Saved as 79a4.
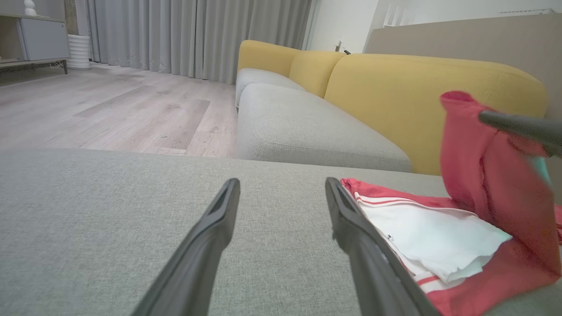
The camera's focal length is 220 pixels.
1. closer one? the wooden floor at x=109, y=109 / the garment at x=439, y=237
garment
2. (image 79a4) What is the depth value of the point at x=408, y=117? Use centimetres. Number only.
80.1
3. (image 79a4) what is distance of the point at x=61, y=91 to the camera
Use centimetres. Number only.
154.9
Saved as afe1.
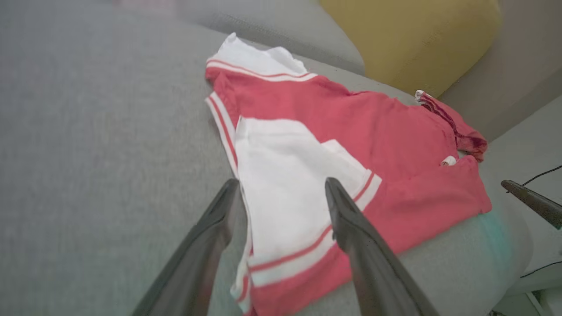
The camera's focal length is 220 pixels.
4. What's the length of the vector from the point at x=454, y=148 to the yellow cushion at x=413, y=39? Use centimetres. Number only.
45.9
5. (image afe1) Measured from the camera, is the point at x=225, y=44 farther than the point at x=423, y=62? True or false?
False.
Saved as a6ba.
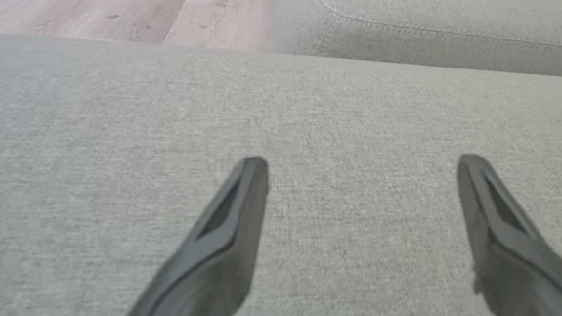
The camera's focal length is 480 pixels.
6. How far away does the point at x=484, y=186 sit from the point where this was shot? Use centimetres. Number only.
8.9
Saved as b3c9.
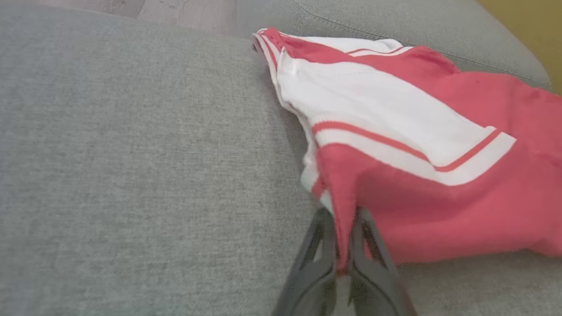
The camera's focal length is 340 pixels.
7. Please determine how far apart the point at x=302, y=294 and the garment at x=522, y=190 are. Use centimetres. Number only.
14.5
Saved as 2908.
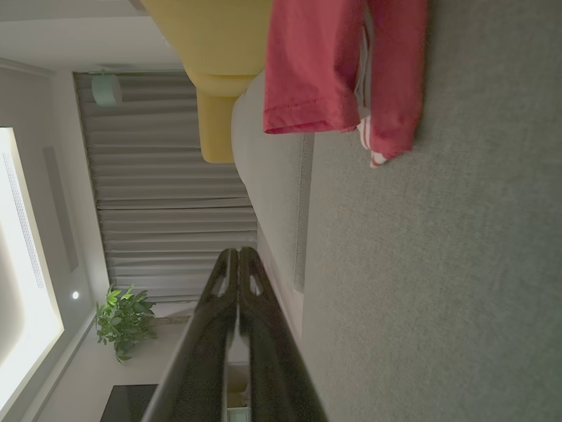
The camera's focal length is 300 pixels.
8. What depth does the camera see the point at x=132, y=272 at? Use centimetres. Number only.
382.8
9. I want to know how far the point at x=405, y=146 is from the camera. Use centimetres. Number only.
18.0
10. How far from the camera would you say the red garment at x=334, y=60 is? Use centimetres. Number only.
17.5
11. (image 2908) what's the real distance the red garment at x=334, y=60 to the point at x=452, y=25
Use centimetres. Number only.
5.6
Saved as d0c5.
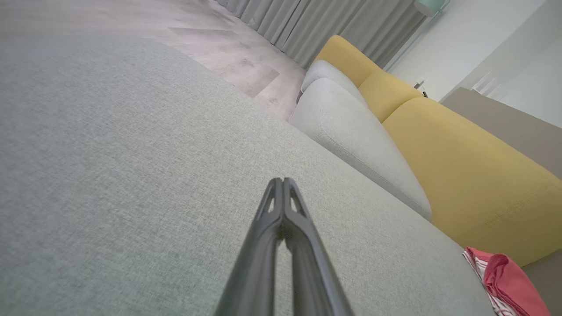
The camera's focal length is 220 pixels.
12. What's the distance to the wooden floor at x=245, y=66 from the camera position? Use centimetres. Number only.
174.3
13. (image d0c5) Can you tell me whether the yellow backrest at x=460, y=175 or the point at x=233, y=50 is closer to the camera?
yellow backrest at x=460, y=175
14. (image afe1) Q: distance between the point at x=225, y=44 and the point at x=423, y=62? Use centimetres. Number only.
68.3
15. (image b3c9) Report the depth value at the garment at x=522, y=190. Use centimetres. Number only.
15.3
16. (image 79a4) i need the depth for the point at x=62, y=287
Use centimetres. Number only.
13.5
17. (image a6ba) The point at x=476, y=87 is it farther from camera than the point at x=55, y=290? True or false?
True.
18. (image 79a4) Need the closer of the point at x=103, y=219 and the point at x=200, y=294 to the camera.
point at x=200, y=294
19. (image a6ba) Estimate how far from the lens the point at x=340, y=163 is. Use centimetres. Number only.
21.4
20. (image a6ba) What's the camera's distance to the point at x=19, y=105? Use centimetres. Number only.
24.4
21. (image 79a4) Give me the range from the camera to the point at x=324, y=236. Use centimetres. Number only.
22.1
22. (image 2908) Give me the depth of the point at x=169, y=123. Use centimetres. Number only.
340.7
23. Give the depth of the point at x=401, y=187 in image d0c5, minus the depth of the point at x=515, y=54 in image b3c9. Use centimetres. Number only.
14.2
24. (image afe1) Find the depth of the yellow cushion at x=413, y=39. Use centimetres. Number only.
64.5
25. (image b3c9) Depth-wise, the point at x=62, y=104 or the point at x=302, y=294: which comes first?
point at x=302, y=294
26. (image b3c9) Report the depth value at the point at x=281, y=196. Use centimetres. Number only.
14.3
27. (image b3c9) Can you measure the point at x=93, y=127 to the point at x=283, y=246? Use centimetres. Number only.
9.5
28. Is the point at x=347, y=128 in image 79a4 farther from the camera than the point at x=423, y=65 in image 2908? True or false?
True.
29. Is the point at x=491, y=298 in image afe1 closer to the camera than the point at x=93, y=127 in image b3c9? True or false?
False.
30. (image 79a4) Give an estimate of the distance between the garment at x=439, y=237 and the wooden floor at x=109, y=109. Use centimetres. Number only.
186.4
